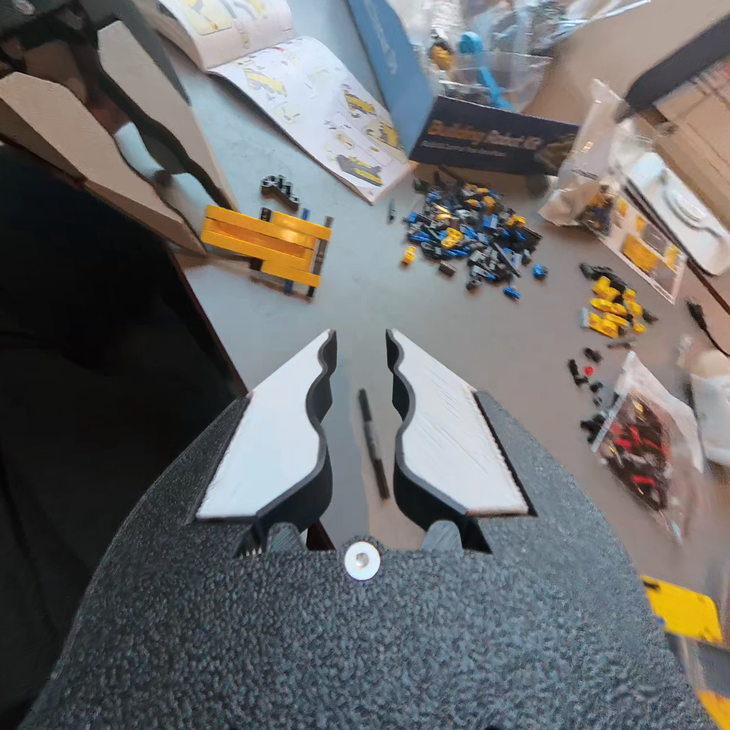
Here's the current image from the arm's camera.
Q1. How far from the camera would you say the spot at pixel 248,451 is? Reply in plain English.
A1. Roughly 0.076 meters from the viewpoint.

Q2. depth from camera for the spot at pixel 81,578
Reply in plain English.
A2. I'd estimate 0.192 meters.

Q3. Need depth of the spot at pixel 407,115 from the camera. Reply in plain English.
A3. That's 0.297 meters.

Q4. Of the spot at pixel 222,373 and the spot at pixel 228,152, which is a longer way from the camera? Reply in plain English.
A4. The spot at pixel 222,373 is further away.

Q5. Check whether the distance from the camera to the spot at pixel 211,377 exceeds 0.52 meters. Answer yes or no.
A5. No

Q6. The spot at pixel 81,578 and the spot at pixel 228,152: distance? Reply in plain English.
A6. 0.314 meters or so.

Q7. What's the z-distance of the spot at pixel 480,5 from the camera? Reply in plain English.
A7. Roughly 0.366 meters.

